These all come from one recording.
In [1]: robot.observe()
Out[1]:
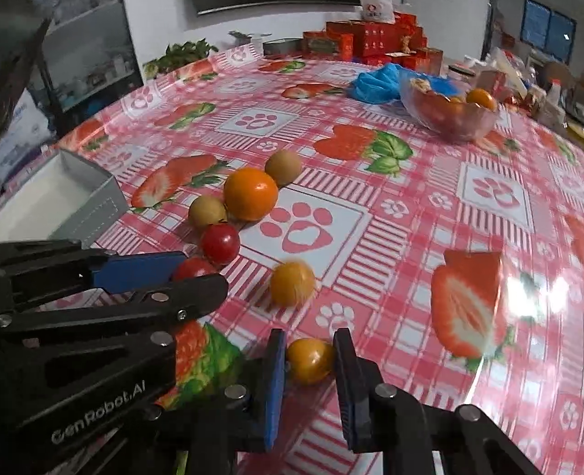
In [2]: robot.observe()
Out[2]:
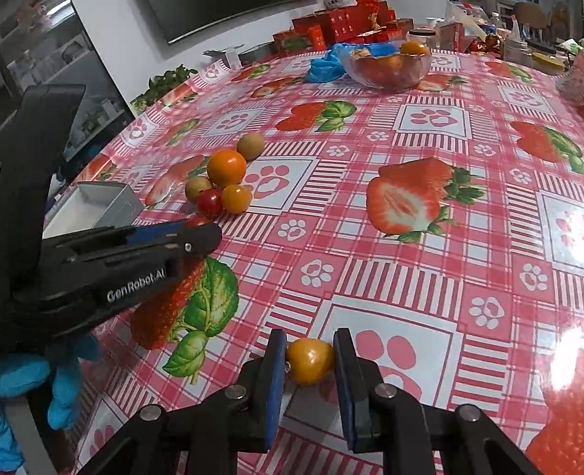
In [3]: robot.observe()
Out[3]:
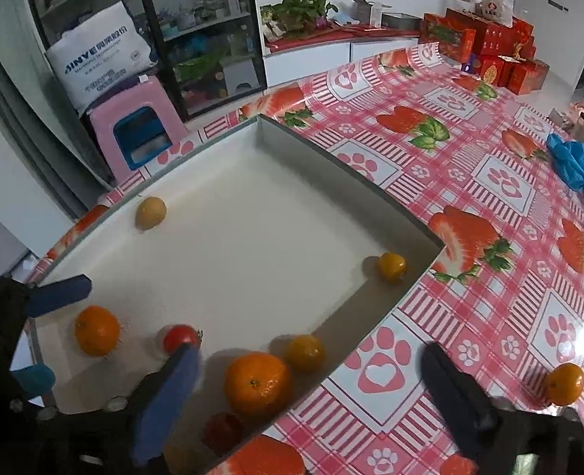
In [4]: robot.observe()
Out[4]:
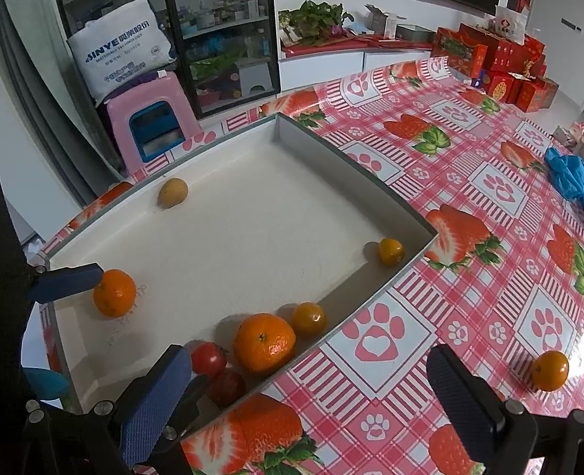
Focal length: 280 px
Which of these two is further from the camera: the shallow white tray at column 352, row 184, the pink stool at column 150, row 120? the pink stool
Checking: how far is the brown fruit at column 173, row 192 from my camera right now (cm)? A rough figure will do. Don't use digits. twenty-five centimetres
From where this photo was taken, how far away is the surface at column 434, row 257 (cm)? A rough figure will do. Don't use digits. twenty-two centimetres
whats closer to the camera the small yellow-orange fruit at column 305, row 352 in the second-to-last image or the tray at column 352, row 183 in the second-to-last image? the small yellow-orange fruit
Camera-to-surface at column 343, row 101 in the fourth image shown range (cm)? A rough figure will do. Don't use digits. thirty-six centimetres
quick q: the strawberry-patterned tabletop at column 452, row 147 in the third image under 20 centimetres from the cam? no
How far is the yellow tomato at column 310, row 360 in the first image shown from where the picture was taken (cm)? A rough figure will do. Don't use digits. eleven centimetres
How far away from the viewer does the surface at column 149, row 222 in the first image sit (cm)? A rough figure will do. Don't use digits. twenty centimetres
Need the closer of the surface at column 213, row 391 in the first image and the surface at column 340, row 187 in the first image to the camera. the surface at column 213, row 391 in the first image
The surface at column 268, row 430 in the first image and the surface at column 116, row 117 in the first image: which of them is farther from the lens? the surface at column 116, row 117 in the first image
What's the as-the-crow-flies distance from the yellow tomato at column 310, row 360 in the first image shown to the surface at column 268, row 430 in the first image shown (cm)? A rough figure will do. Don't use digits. five centimetres
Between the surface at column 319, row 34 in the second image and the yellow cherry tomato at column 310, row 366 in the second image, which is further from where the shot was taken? the surface at column 319, row 34 in the second image
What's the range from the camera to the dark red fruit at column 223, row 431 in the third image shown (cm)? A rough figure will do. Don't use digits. thirteen centimetres
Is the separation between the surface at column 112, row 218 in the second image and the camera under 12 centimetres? no
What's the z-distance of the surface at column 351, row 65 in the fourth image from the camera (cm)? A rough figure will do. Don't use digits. one hundred forty-six centimetres
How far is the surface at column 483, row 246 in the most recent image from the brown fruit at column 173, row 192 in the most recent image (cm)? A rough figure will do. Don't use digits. thirty centimetres
